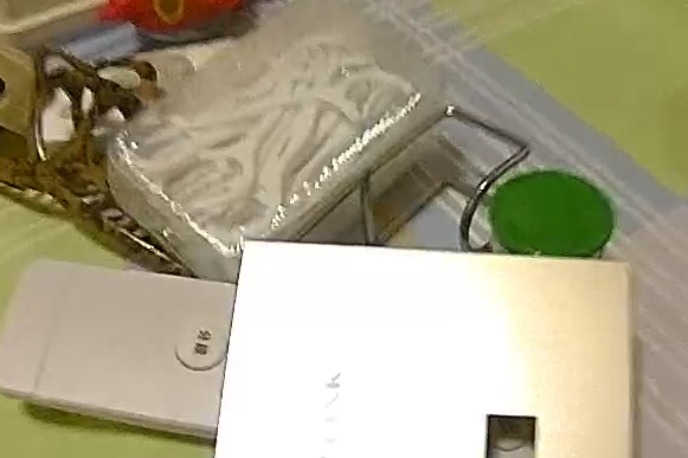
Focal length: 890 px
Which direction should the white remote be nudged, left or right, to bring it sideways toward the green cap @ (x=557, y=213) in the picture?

Right

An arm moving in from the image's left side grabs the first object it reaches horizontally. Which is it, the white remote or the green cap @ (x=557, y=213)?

The white remote

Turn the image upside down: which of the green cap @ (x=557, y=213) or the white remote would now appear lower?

The green cap

